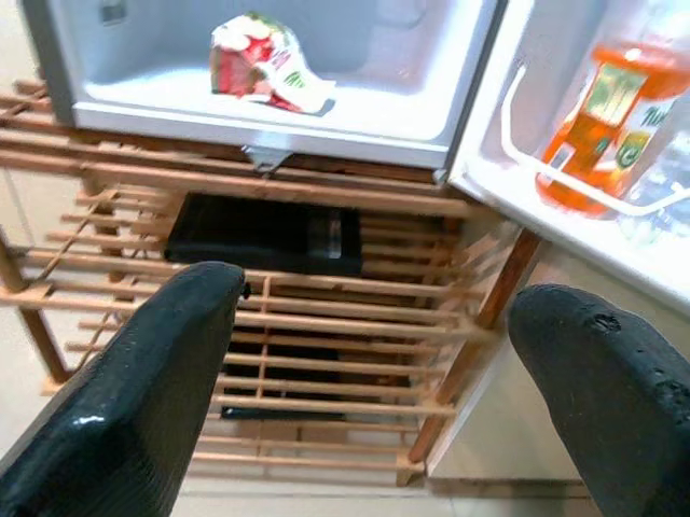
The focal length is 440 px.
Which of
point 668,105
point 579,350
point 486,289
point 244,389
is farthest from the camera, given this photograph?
point 244,389

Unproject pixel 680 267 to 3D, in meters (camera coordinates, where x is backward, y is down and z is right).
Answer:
(-0.244, 0.008, 0.188)

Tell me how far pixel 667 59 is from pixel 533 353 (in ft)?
0.725

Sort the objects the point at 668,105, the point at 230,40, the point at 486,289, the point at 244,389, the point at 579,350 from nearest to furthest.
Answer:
the point at 579,350
the point at 668,105
the point at 230,40
the point at 486,289
the point at 244,389

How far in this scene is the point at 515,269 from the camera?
479 mm

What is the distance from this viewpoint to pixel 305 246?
0.592 meters

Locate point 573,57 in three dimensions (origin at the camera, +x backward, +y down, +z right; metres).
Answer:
(-0.276, -0.124, 0.145)

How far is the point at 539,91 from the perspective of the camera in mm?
290

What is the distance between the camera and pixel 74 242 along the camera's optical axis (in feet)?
1.853

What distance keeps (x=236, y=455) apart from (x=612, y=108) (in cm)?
84.0

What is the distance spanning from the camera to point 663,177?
248mm

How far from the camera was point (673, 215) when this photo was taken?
246 millimetres

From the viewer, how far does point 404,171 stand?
0.464 m

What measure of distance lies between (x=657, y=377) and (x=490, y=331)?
51.8 centimetres

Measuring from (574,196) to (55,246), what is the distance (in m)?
0.589

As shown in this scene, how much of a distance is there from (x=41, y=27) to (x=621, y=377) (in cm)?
47.5

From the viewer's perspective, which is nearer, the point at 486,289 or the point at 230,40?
the point at 230,40

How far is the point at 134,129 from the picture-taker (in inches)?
16.85

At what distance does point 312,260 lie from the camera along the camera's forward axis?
57.9 cm

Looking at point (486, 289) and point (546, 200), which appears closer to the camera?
point (546, 200)

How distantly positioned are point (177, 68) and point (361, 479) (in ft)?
2.549

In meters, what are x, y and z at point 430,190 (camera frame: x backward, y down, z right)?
(-0.437, -0.063, 0.086)

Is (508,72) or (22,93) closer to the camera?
(508,72)
